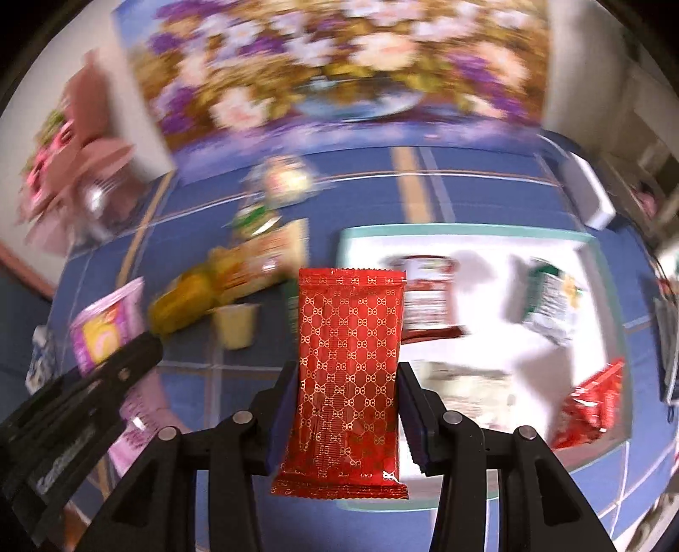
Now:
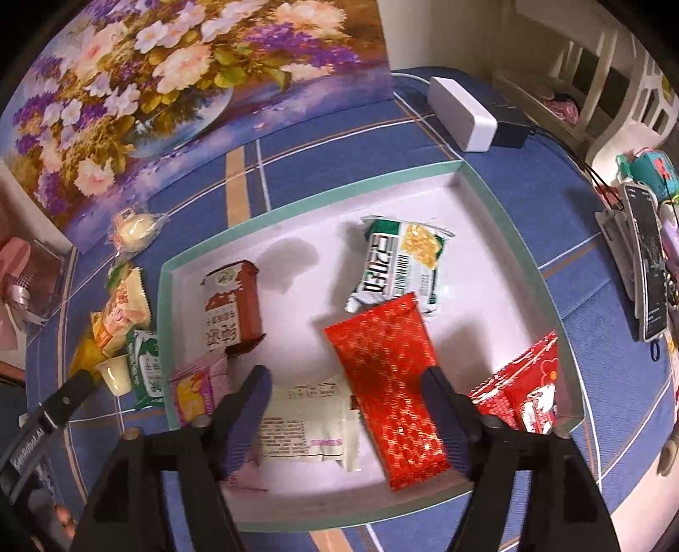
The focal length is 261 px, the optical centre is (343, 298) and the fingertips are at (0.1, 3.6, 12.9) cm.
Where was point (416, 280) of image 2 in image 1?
[568, 316]
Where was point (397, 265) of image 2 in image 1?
[559, 301]
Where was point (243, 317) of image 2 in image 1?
[453, 307]
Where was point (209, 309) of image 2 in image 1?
[413, 290]
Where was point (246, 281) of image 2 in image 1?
[451, 276]
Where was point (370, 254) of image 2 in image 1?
[543, 287]
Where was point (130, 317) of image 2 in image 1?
[289, 268]
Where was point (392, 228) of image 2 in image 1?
[557, 273]
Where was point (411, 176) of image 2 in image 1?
[563, 236]
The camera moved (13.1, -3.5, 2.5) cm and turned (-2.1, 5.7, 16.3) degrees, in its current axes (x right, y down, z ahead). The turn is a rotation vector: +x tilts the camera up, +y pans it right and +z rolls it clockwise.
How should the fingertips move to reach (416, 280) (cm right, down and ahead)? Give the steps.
Same point in image 1: (568, 316)
Lens distortion: too large to triangulate
Estimated depth ≈ 16.1 cm
Right of the camera = (x − centre x) × depth / focal length = (416 − 343) × 16.1 / 261 = 4.5 cm
Down from the camera = (y − centre y) × depth / focal length = (280 − 298) × 16.1 / 261 = -1.1 cm
Offset = (right, down, depth) − fingertips = (4.5, -1.1, 16.1) − (0.1, 3.6, 12.9) = (4.4, -4.7, 3.2) cm
Would closing now pinch that exact spot? no
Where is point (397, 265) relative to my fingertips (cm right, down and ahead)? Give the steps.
Same point in image 1: (559, 301)
Lens distortion: too large to triangulate
Estimated depth ≈ 16.6 cm
Right of the camera = (x − centre x) × depth / focal length = (397 − 343) × 16.6 / 261 = 3.4 cm
Down from the camera = (y − centre y) × depth / focal length = (265 − 298) × 16.6 / 261 = -2.1 cm
Offset = (right, down, depth) − fingertips = (3.4, -2.1, 16.6) − (0.1, 3.6, 12.9) = (3.3, -5.7, 3.7) cm
Would closing now pinch that exact spot? no
